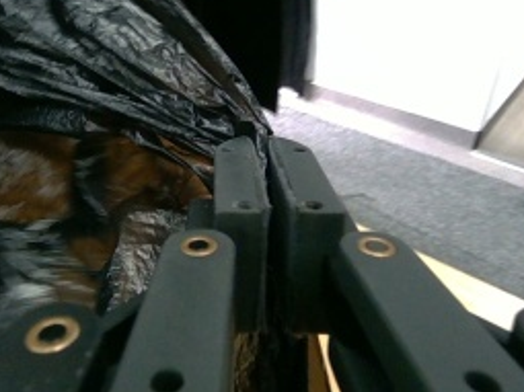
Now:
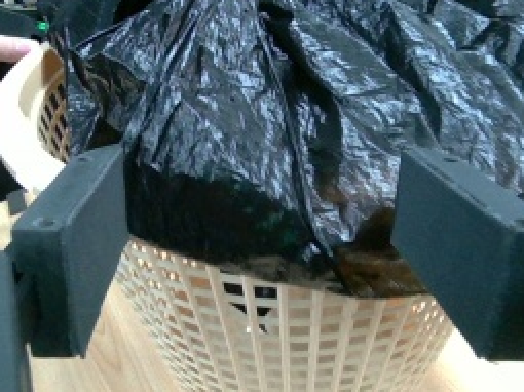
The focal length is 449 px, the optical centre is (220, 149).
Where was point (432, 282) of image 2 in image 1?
on the gripper
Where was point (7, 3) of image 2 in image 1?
out of view
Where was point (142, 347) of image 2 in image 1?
out of view
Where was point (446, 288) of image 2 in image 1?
on the gripper
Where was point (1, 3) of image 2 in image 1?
out of view
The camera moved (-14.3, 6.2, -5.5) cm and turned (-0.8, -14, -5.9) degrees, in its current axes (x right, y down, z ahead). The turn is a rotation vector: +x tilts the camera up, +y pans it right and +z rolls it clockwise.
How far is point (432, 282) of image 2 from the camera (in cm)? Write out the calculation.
Same point in image 1: it moves with the camera, so can't triangulate
Depth ≈ 8.9 cm
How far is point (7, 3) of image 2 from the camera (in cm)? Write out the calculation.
Same point in image 1: out of view, so can't triangulate
Depth ≈ 34.5 cm
